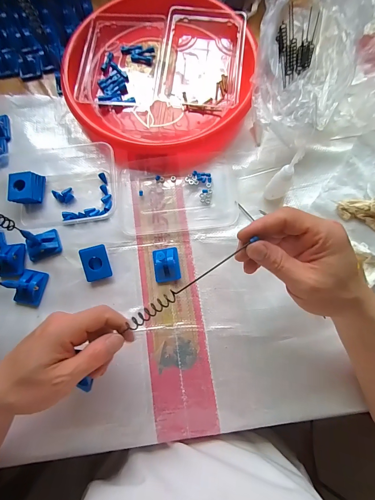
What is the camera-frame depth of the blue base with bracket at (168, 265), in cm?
35.5
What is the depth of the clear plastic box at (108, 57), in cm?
42.4
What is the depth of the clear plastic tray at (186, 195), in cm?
38.9
